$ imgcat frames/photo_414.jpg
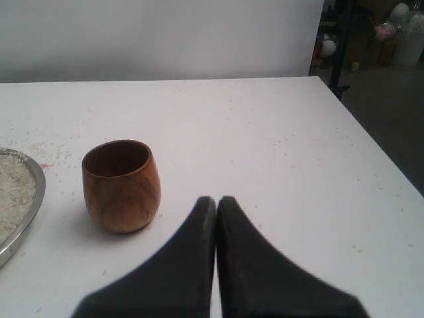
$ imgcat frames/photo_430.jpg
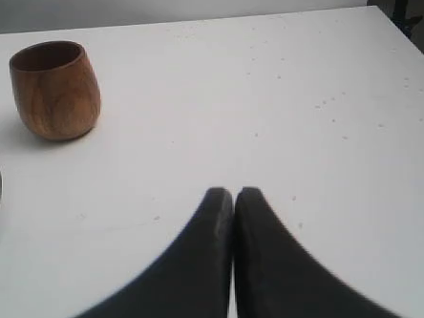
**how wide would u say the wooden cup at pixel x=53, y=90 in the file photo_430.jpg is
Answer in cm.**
~7.3 centimetres

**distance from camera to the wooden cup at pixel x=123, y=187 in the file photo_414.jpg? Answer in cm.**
~31.0 centimetres

